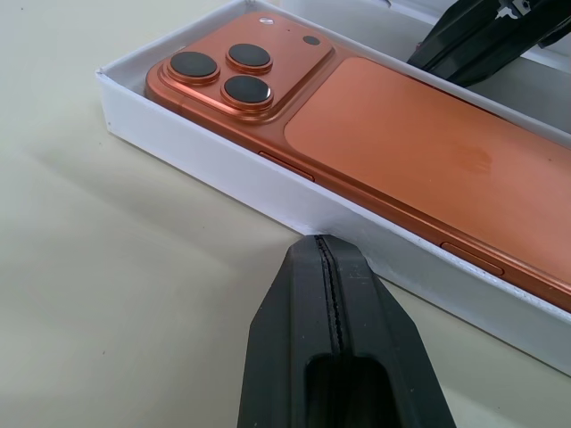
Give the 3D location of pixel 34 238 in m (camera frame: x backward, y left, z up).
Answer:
(-0.089, 0.065, -0.006)

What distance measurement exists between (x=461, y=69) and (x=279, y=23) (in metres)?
0.076

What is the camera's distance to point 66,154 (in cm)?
10.7

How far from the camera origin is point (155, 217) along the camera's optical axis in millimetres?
99

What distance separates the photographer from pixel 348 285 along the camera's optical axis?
0.224 feet

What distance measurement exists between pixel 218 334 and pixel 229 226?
3.1 centimetres

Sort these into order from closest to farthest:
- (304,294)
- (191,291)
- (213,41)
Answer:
1. (304,294)
2. (191,291)
3. (213,41)

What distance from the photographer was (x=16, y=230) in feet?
0.295

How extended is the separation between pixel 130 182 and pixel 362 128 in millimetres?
70

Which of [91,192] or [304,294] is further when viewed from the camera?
[91,192]

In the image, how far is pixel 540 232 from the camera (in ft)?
0.293

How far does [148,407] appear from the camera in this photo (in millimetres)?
72

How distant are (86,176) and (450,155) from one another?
0.108 meters

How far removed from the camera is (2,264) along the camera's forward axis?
3.32 inches

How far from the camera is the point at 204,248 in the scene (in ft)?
0.314

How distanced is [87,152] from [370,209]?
0.087m

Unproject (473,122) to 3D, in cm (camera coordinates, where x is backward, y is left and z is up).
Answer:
(-12.1, -6.5, 3.2)

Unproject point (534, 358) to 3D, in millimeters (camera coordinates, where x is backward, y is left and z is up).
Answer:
(-95, -68, -39)

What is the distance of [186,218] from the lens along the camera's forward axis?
100mm

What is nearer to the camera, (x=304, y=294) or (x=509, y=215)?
(x=304, y=294)

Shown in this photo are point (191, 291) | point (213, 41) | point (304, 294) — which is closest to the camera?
point (304, 294)

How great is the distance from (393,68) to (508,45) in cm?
4.6
